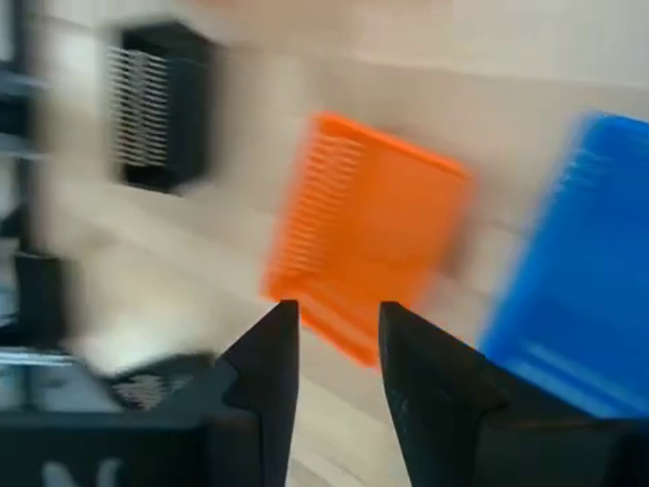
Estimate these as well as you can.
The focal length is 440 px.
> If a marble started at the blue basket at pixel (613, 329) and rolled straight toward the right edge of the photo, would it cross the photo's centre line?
no
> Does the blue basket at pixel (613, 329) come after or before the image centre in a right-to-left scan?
before
